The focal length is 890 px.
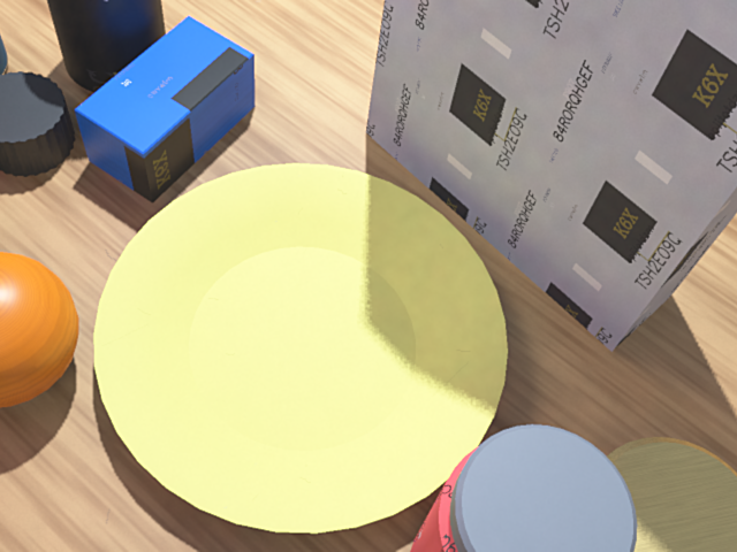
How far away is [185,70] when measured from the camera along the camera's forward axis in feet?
1.614

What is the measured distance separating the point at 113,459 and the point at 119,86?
0.201m

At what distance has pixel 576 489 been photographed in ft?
1.040

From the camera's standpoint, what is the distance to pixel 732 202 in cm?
38.4

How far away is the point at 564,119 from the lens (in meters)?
0.401

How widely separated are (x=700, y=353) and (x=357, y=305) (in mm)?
188

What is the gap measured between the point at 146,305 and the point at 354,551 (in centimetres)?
16.0

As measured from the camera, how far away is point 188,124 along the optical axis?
484 mm

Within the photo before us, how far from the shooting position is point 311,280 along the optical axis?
0.479m

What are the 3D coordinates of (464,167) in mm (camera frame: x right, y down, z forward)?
(52, -59, 482)

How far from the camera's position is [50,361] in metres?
0.399

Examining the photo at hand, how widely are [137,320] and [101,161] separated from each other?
10.8 cm

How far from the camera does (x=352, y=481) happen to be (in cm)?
41.5

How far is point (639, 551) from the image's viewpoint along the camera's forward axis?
388 millimetres

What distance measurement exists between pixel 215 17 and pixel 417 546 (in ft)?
1.209

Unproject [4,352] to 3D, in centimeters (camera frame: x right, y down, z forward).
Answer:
(-15.8, 3.3, 38.3)

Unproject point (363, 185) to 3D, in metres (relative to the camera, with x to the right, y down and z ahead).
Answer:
(-0.003, -0.051, 0.495)
